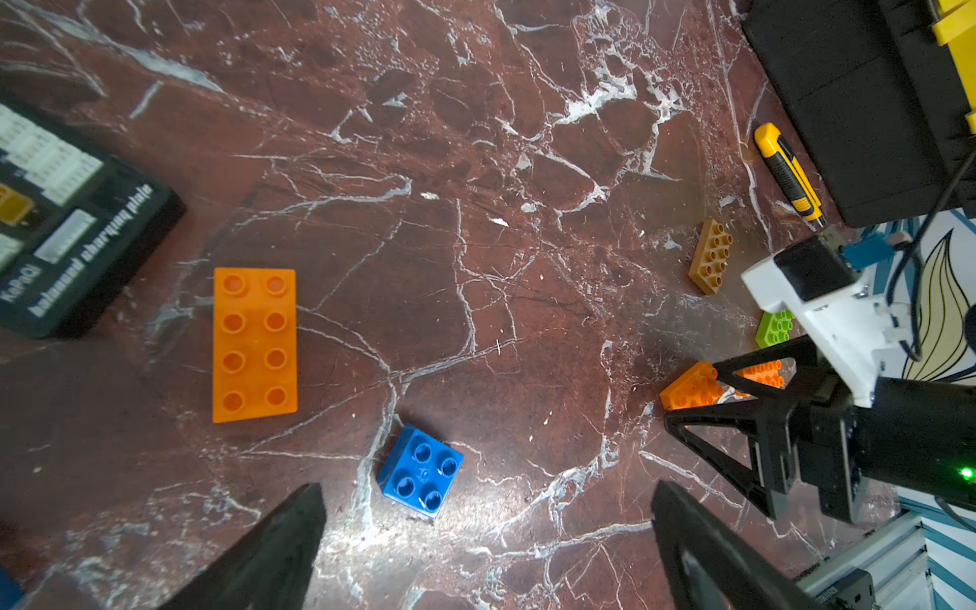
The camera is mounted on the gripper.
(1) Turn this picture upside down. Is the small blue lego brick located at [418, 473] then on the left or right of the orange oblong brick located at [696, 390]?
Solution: Right
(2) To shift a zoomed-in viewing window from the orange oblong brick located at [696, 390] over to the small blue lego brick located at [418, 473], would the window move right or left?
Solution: Left
